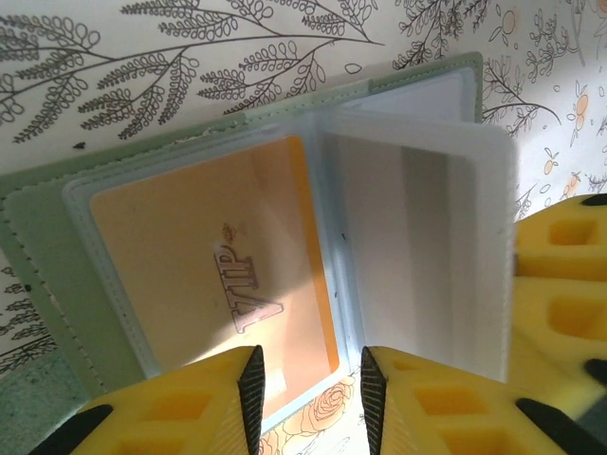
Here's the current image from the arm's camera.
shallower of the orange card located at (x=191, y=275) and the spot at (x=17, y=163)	The spot at (x=17, y=163).
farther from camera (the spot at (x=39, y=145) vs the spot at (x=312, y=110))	The spot at (x=312, y=110).
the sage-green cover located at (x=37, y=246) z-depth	7.9 centimetres.
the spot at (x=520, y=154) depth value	18.4 centimetres.
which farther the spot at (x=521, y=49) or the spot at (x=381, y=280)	The spot at (x=521, y=49).
